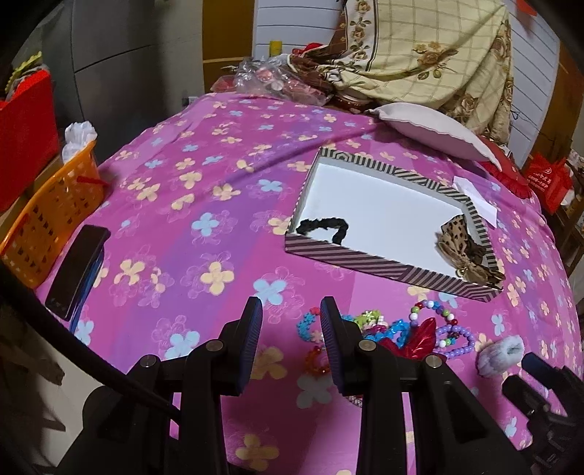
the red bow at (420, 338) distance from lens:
18.6 cm
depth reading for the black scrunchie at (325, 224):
30.1 cm
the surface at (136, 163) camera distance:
39.8 cm
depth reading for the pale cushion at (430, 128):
44.5 cm
